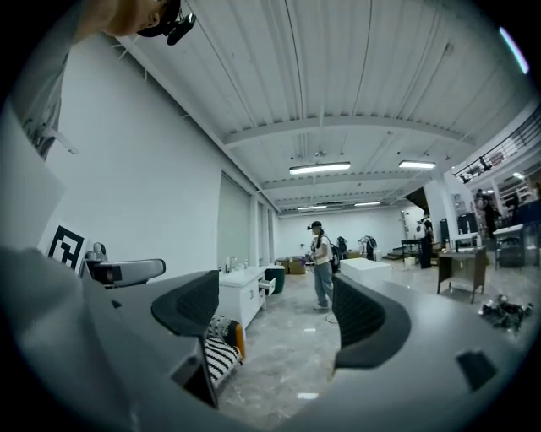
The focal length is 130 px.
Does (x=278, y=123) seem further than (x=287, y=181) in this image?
No

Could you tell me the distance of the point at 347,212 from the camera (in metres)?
4.65

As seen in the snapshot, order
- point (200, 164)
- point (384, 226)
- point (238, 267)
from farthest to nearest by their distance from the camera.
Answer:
1. point (384, 226)
2. point (238, 267)
3. point (200, 164)

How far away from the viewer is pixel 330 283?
1828 mm

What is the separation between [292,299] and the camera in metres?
2.28

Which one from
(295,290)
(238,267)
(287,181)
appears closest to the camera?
(238,267)

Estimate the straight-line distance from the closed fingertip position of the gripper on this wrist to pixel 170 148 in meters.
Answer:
1.60

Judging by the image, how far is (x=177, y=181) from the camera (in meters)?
1.13

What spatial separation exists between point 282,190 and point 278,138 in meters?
2.03

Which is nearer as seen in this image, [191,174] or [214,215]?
[191,174]

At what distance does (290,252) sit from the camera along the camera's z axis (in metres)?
4.69

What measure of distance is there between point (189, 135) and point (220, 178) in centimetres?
78.8

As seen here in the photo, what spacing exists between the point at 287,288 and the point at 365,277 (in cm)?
185.3

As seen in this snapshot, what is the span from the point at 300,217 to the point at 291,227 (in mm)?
540

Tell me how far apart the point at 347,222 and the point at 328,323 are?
4015 mm

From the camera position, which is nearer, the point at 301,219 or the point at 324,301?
the point at 324,301

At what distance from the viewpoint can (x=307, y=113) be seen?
142.0 cm

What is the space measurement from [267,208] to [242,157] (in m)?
2.35

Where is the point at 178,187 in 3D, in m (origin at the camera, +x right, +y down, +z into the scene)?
(-1.036, -0.267, 1.152)

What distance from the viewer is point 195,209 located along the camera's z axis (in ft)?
4.52

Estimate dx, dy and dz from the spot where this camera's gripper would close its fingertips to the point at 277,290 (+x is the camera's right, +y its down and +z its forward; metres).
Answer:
(0.047, 1.745, 2.548)

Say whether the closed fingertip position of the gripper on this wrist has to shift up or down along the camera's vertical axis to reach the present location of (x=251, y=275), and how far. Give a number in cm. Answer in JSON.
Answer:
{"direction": "down", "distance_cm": 83.5}

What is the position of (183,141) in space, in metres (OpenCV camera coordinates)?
(-1.082, -0.841, 1.187)

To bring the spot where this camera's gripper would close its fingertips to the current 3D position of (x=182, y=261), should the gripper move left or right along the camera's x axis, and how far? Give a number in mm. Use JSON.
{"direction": "left", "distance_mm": 965}

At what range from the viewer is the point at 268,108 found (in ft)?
4.42

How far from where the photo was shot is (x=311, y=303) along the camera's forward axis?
207.3 centimetres

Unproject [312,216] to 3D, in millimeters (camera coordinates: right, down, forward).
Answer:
(1414, 146, 4831)
